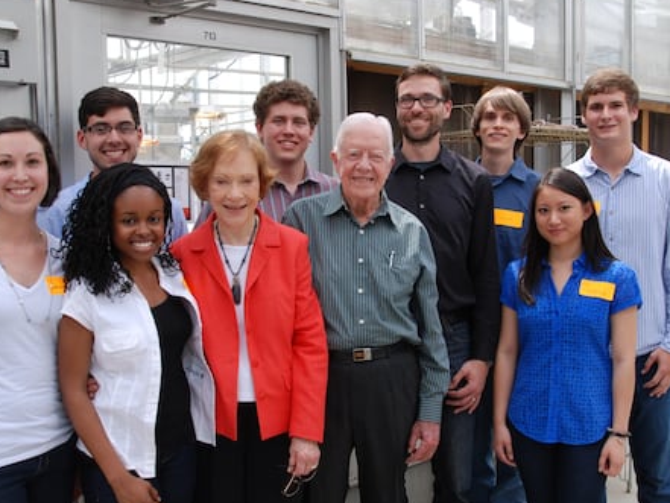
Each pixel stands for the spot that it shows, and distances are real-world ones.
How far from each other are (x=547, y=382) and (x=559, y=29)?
286 cm

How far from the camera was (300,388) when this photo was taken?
1887 millimetres

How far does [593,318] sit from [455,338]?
437 mm

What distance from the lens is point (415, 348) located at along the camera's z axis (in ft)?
6.94

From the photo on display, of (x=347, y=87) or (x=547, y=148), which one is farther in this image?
(x=547, y=148)

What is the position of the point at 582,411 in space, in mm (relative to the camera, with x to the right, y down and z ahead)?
(684, 441, 2082)

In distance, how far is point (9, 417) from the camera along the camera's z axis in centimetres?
160

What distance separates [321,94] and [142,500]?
6.69 feet

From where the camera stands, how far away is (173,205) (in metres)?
2.34

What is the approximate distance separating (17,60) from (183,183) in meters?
0.73

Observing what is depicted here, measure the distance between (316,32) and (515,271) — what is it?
1.51 metres

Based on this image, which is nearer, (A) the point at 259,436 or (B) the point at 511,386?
(A) the point at 259,436

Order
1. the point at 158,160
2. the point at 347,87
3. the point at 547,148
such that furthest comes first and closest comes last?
the point at 547,148 → the point at 347,87 → the point at 158,160

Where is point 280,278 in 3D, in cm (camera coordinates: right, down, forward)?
(-14, 7, 188)

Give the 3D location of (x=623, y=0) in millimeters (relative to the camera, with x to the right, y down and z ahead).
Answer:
(1830, -1590, 4816)

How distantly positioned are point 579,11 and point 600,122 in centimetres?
220

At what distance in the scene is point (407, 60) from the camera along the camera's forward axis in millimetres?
3506

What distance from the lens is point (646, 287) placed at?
2.44m

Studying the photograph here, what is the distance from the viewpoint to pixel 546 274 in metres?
2.19

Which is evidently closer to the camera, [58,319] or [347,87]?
[58,319]

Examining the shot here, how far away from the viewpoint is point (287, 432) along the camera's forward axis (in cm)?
191

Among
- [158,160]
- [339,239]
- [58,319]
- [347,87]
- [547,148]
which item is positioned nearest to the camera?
[58,319]

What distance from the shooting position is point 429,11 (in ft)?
11.9
